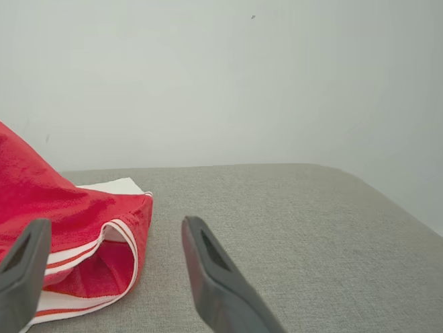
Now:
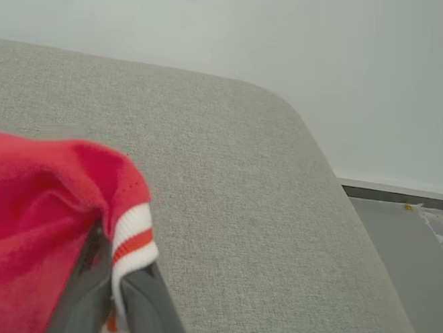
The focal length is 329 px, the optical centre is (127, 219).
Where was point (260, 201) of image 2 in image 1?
[355, 237]
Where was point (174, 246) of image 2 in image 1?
[299, 275]
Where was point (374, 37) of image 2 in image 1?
[399, 108]
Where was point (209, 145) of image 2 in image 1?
[294, 206]
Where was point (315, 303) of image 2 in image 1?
[442, 304]
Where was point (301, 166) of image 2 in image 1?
[378, 210]
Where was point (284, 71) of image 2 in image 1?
[330, 152]
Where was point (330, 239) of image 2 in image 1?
[432, 257]
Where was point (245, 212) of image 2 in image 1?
[346, 246]
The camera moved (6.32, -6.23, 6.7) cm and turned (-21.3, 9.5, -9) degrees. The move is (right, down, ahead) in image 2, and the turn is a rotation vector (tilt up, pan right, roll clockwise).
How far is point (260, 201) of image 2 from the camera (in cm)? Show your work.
Same point in image 1: (355, 237)
Lens distortion: small
Without the rotation = (355, 237) rotated by (21.3, -9.5, 9) degrees = (291, 146)
Parallax in y = 146 - 201 = -55 px
Pixels from centre = 146 - 219 = -73 px
Depth = (focal length * move down - pixels from centre * move ahead) / parallax = (329 * (-6.23) - (-73) * 6.7) / (-55) = (-2049.67 - (-489.1)) / (-55) = -1560.57 / (-55) = 28.4 cm
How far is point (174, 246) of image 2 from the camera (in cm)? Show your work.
Same point in image 1: (299, 275)
Lens distortion: small
Without the rotation = (299, 275) rotated by (21.3, -9.5, 9) degrees = (233, 172)
Parallax in y = 172 - 246 = -74 px
Pixels from centre = 172 - 219 = -47 px
Depth = (focal length * move down - pixels from centre * move ahead) / parallax = (329 * (-6.23) - (-47) * 6.7) / (-74) = (-2049.67 - (-314.9)) / (-74) = -1734.77 / (-74) = 23.4 cm
